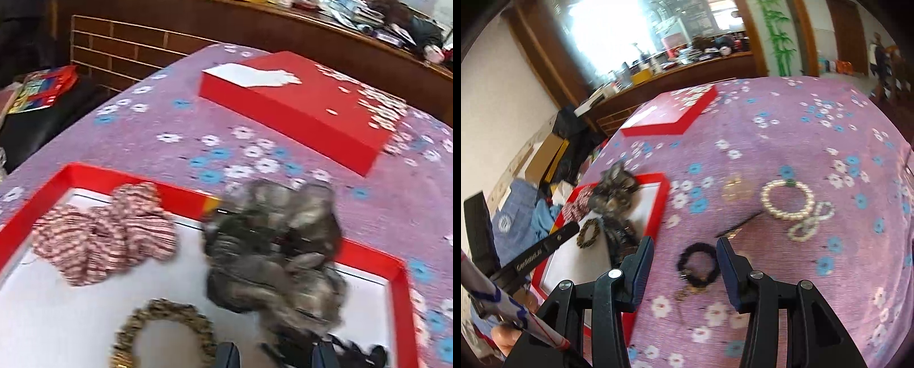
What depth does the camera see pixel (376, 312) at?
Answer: It's about 218mm away.
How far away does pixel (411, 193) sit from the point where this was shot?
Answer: It's 367mm away.
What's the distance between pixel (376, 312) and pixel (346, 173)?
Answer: Around 183mm.
